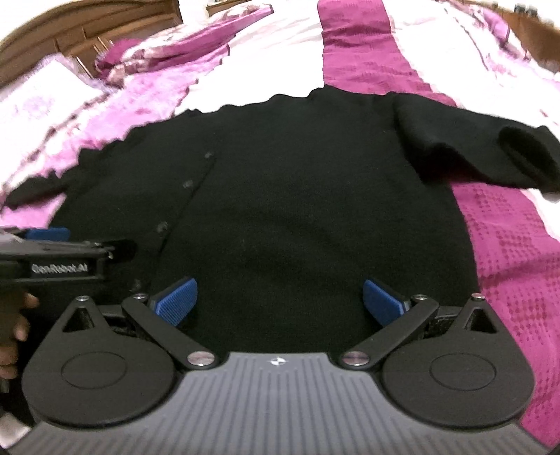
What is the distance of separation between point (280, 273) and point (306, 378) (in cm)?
11.4

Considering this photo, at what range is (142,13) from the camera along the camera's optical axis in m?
1.20

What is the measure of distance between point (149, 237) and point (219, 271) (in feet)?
0.27

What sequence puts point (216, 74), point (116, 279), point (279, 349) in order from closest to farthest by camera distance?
point (279, 349) → point (116, 279) → point (216, 74)

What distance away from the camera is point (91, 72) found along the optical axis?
907 millimetres

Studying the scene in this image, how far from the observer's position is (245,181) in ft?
0.77

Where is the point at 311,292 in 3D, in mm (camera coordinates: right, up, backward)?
(19, -44, -150)

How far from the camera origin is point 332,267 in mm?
159

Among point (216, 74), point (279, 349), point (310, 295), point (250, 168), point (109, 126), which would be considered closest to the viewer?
point (279, 349)

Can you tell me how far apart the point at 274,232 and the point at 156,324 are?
0.12 meters

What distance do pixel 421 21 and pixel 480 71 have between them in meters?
0.25

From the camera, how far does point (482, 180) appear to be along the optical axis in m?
0.18

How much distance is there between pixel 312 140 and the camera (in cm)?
26.0

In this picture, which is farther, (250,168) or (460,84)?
(460,84)

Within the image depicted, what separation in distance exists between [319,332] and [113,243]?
0.15 m

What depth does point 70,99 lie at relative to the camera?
29.54 inches

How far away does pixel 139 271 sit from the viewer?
181mm

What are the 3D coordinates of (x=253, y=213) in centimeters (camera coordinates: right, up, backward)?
(-2.0, 0.4, -20.3)

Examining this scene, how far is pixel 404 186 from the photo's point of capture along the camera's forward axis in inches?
7.55

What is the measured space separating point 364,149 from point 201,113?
0.29m

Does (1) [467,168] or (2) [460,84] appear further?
(2) [460,84]

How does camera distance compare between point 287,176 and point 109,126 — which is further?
point 109,126

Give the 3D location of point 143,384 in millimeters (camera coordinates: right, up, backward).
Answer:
(-29, -36, -42)
